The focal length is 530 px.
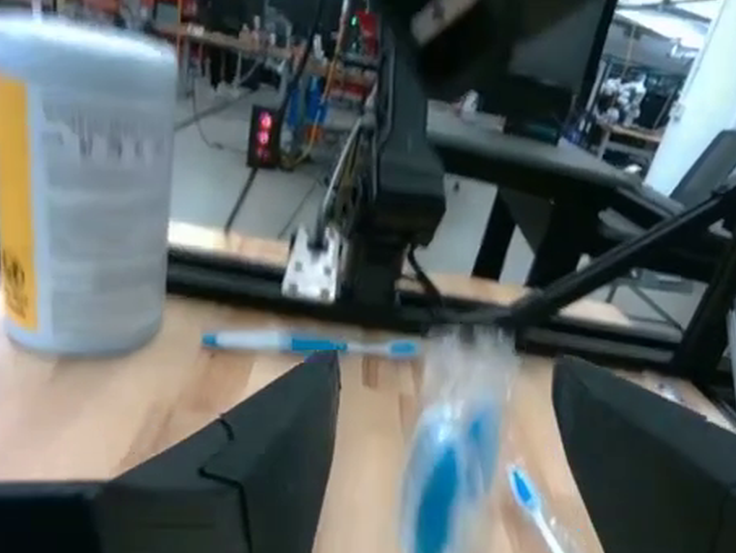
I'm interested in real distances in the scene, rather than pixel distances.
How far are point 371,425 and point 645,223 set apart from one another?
716 millimetres

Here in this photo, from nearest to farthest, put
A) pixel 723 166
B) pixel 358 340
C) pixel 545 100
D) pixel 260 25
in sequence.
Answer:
pixel 358 340, pixel 545 100, pixel 723 166, pixel 260 25

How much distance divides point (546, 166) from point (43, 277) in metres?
0.71

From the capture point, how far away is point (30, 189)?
1.101ft

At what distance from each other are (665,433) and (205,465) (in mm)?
60

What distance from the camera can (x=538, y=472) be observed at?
14.51 inches

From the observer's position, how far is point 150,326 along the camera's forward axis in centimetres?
41.7

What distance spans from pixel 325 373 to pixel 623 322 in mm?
633

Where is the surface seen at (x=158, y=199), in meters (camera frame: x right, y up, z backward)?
(-0.147, 0.054, -0.378)

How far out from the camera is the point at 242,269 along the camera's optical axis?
0.54 meters

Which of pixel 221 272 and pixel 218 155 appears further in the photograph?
pixel 218 155

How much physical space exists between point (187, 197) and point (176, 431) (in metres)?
3.13

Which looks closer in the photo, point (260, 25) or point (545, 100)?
point (545, 100)

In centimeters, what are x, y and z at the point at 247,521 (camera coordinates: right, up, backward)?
(-1.4, -2.8, -6.1)

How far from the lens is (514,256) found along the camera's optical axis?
1.40 metres

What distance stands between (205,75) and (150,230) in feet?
17.74

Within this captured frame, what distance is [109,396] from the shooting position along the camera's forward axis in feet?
1.17

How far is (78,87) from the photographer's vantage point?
0.31m

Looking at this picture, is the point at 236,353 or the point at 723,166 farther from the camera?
the point at 723,166

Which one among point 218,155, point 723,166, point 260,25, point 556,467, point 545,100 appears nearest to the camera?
point 556,467

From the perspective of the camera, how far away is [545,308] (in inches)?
19.93

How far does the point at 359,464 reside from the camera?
0.34 metres

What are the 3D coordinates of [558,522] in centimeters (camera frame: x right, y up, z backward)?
(12.2, -15.8, -32.8)
